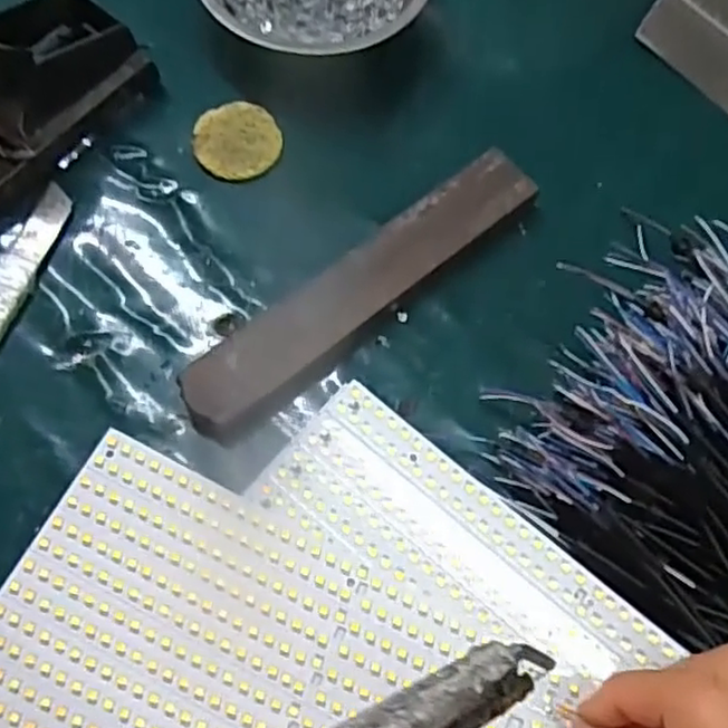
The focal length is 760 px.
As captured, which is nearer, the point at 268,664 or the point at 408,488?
the point at 268,664

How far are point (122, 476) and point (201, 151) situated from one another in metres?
0.19

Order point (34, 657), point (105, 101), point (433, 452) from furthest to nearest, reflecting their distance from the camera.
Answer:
point (105, 101)
point (433, 452)
point (34, 657)

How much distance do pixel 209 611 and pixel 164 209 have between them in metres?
0.21

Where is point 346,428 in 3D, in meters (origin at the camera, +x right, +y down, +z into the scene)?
(-0.007, 0.026, 0.313)

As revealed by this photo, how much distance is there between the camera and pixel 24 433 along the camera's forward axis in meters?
0.34

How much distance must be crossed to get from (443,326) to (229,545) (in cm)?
14.9

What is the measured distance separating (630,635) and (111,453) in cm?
21.3

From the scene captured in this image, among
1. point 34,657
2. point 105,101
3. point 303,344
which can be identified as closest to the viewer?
point 34,657

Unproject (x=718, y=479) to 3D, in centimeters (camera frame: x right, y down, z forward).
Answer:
(13.7, 4.5, 29.3)

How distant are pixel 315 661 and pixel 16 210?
26.4 cm

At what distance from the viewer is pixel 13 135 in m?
0.38

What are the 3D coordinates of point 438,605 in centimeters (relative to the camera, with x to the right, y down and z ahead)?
(2.8, 9.2, 29.0)

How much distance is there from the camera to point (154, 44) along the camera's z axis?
43.5cm

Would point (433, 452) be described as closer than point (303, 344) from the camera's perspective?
Yes

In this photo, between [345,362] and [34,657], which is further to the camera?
[345,362]

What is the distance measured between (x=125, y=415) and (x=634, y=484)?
0.23m

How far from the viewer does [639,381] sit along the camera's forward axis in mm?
306

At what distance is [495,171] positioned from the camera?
15.20 inches

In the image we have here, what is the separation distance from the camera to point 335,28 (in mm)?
432

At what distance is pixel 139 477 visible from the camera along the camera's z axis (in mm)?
299

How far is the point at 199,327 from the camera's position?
36.6cm

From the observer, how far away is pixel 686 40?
41.7cm
